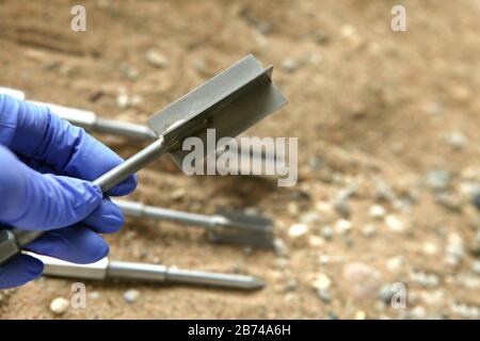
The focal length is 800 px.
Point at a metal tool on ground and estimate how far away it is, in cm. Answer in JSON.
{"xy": [146, 274], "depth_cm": 54.1}
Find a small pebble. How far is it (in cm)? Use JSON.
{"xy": [362, 279], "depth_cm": 58.1}
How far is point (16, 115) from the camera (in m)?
0.481
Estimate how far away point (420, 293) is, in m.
0.590
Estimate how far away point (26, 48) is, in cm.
62.0
